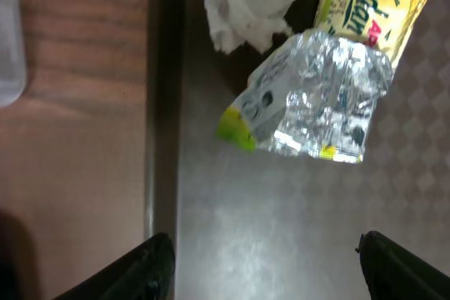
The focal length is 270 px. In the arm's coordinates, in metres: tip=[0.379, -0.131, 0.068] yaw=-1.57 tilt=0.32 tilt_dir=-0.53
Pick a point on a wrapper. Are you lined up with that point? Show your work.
Wrapper: pixel (299, 113)
Going straight down, the gripper lands at: (244, 184)
Gap right in the image ≈ 0.020 m
Gap up in the image ≈ 0.045 m
Image right, in the arm's axes = (cos(yaw), sin(yaw)) = (cos(-1.57), sin(-1.57)) = (0.001, -1.000)
Image up, in the arm's axes = (-sin(yaw), cos(yaw)) = (1.000, 0.001)
Move = gap right · image right + gap up · image up = 0.020 · (0.001, -1.000) + 0.045 · (1.000, 0.001) = (0.045, -0.020) m
New position = tip + move = (0.379, -0.131) + (0.045, -0.020) = (0.424, -0.151) m
Length of the move = √(0.045² + (-0.020)²) = 0.049 m
Lined up (within 0.02 m)? 0.049 ≥ 0.02, so no
